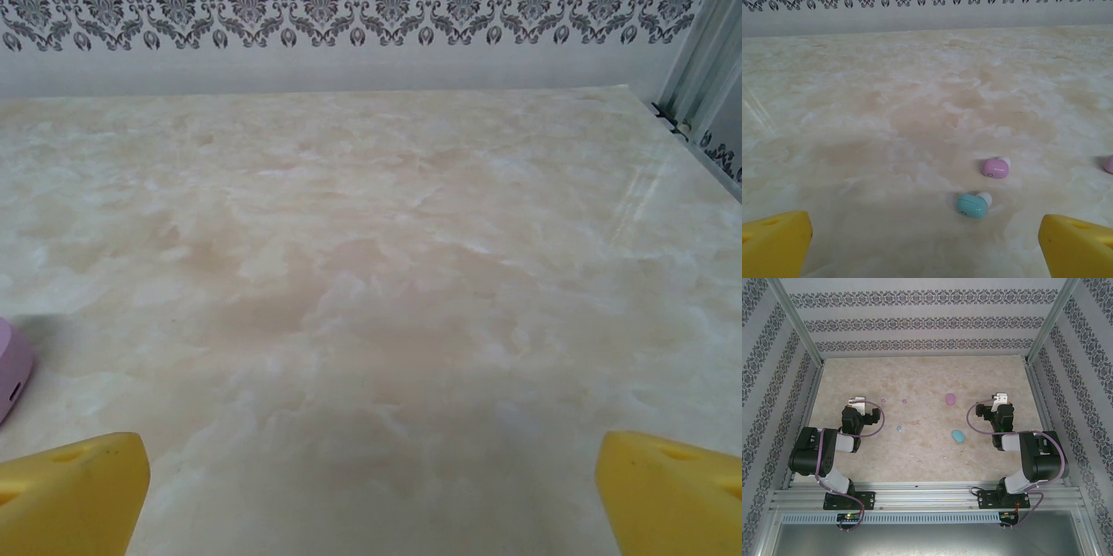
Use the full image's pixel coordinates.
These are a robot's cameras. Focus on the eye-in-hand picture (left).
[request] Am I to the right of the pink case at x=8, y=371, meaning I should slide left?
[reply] Yes
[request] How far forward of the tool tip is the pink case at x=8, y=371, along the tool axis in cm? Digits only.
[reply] 8.6
